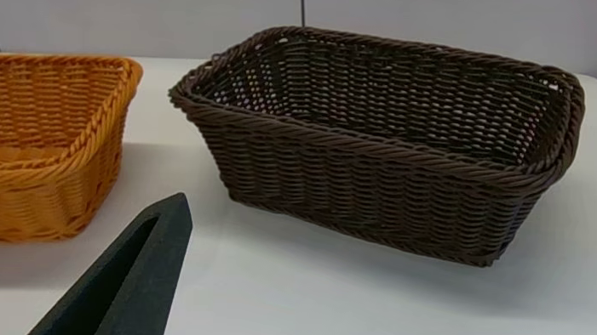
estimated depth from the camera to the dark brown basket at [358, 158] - 35.1 cm
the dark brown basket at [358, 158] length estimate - 26.7 cm
